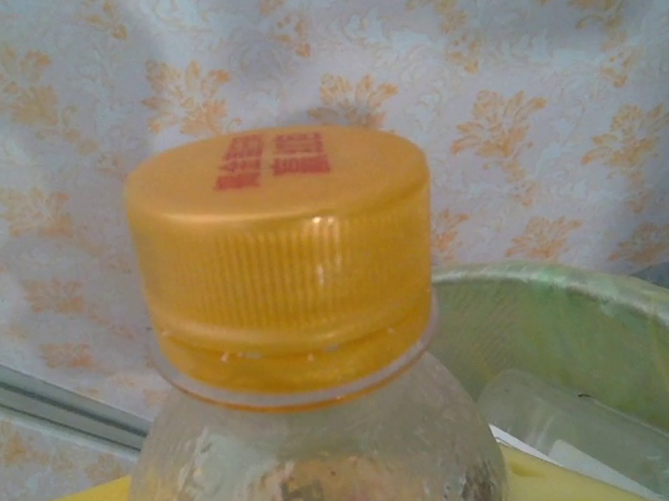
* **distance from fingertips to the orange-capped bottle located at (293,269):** 5.1 cm
